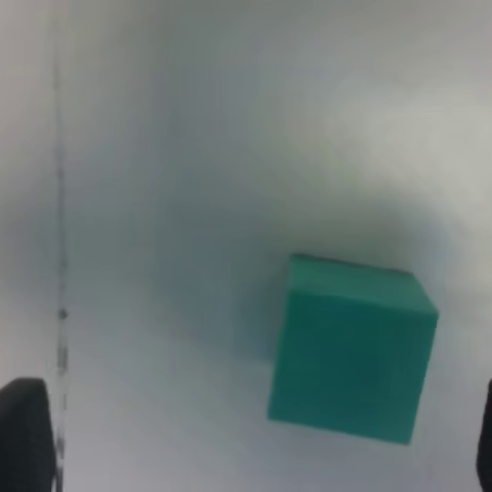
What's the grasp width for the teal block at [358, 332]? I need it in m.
0.04 m
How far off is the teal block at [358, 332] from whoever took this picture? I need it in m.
0.17 m
